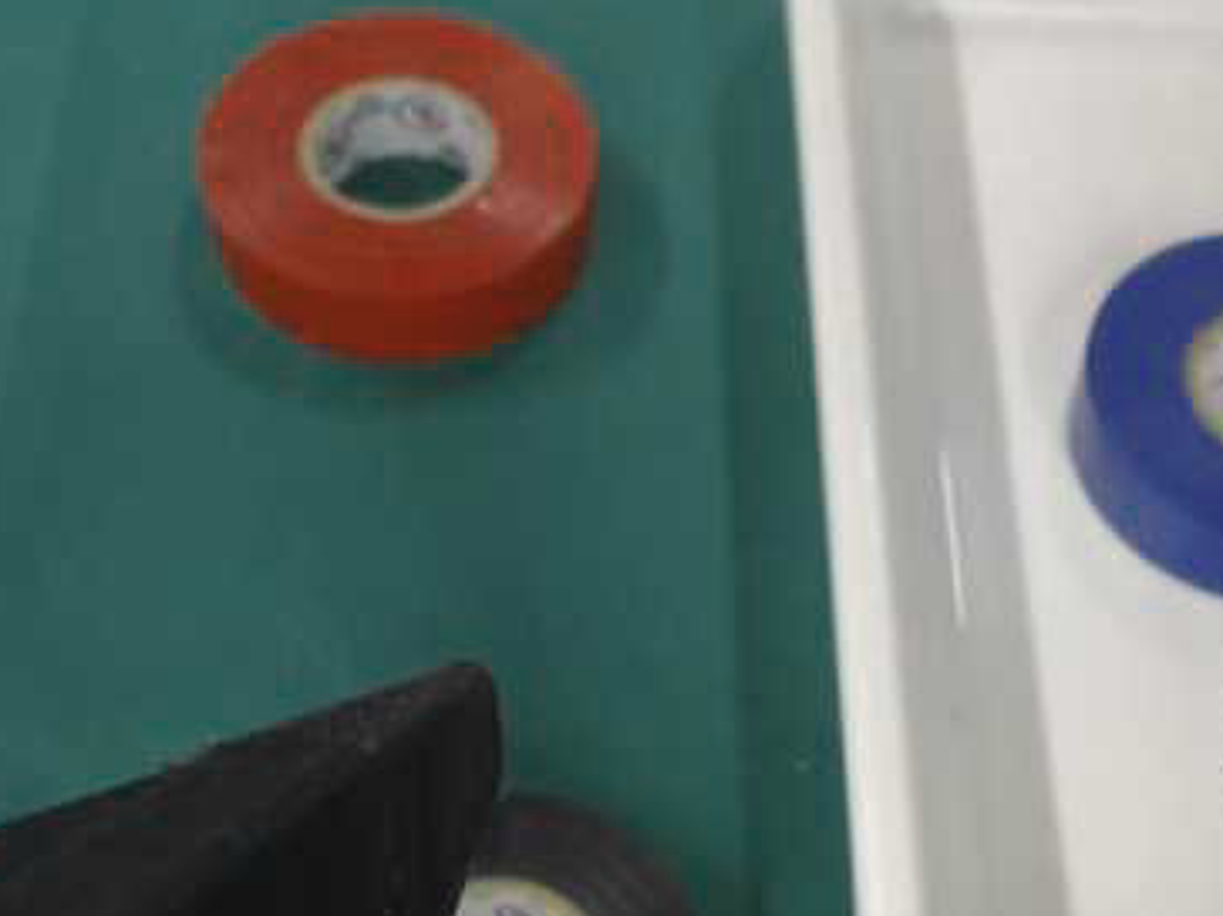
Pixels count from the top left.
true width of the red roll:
6.9 centimeters
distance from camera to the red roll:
38.5 centimeters
